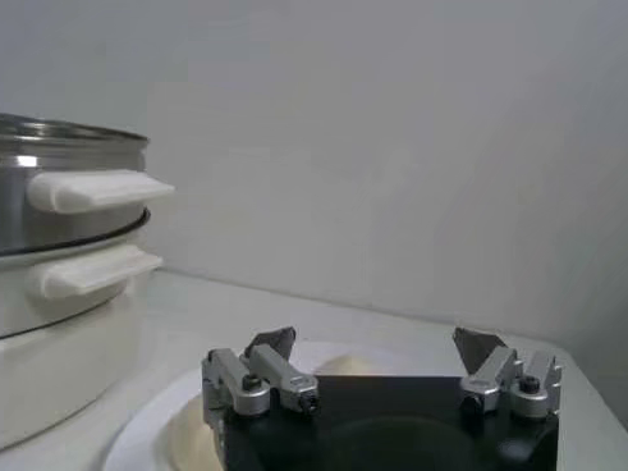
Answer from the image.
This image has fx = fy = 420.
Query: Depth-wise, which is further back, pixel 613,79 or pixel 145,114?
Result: pixel 145,114
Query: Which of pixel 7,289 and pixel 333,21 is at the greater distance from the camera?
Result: pixel 333,21
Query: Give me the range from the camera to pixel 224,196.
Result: roughly 0.643 metres
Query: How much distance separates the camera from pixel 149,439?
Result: roughly 0.308 metres
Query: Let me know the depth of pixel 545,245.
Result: roughly 0.538 metres
